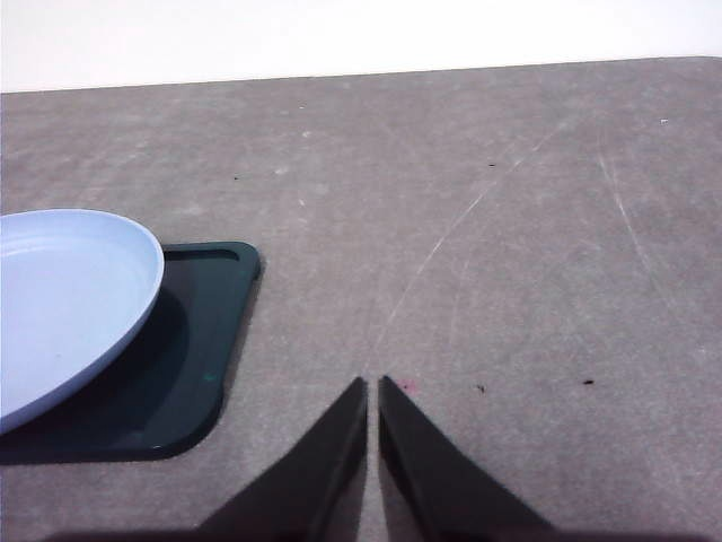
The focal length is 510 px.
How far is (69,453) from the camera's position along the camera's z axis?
0.23 meters

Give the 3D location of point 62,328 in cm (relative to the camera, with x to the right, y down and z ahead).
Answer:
(-17.4, 3.3, 29.0)

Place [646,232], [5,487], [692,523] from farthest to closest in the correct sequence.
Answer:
[646,232]
[5,487]
[692,523]

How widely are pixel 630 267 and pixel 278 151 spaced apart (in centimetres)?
32.1

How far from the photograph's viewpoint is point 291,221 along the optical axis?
0.39 meters

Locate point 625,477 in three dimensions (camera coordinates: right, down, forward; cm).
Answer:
(10.6, 8.6, 21.3)

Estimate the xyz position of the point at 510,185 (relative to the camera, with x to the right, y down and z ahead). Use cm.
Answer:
(11.3, -6.8, 41.4)

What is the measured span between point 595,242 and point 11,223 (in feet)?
1.29

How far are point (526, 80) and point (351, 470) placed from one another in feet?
2.05

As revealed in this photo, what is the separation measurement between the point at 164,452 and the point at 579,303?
233mm

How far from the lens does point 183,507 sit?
0.692 feet

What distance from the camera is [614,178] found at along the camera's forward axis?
1.363 ft

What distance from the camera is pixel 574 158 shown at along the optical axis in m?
0.45

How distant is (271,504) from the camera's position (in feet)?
0.23

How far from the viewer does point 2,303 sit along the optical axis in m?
0.31

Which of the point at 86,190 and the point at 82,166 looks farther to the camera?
the point at 82,166

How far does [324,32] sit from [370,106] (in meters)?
0.14

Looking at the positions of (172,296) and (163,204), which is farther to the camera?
(163,204)

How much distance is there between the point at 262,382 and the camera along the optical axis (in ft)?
0.86

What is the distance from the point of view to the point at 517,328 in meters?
0.28

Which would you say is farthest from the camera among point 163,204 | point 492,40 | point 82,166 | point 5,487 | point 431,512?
point 492,40

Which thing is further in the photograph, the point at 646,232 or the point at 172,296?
the point at 646,232

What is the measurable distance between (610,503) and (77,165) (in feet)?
1.64
